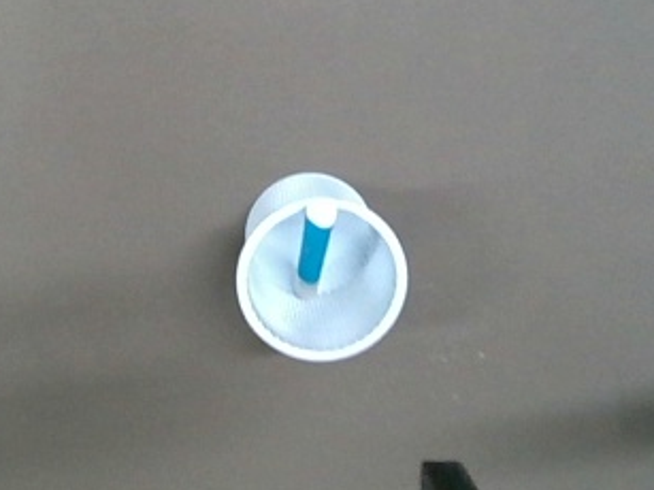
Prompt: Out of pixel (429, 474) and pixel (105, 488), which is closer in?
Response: pixel (429, 474)

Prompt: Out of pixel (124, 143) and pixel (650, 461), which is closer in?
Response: pixel (124, 143)

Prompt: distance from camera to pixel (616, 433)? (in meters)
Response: 0.599m

